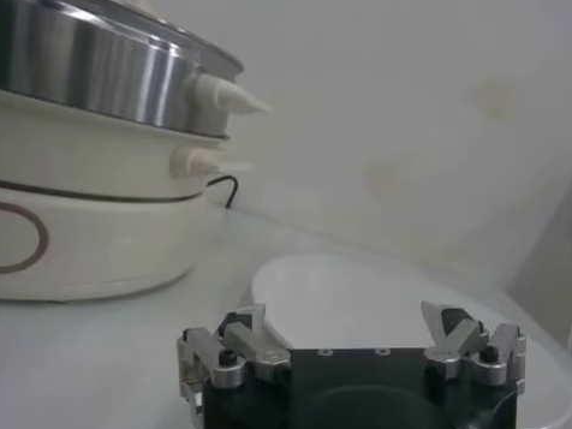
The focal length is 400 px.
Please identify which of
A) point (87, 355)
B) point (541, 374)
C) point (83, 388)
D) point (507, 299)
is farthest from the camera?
point (507, 299)

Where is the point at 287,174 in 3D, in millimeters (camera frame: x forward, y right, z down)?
(730, 5, -72)

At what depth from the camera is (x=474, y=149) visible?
68.5 centimetres

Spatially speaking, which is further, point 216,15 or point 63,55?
point 216,15

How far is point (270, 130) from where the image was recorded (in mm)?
719

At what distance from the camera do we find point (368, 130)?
0.700 m

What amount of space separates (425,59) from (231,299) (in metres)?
0.533

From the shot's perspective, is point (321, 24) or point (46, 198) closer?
point (46, 198)

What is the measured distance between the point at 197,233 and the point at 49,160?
6.23 inches

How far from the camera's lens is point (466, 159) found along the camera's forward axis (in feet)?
2.261

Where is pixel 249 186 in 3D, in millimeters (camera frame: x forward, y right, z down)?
(742, -65, -50)

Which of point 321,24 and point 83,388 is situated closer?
point 83,388

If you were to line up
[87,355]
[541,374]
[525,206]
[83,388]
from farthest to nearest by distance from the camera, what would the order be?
[525,206] → [541,374] → [87,355] → [83,388]

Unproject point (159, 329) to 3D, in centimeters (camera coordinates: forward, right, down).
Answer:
(31.8, -9.7, 8.9)

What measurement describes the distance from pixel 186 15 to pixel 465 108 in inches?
19.93

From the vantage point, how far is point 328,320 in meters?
0.383

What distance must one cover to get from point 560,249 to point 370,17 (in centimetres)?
54.6

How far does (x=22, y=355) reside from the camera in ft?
0.853

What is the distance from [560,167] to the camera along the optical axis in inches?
26.45

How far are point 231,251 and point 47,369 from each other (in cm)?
29.3

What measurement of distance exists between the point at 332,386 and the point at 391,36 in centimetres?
66.1

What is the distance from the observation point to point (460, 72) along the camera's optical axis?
2.184 ft

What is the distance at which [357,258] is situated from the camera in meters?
0.649
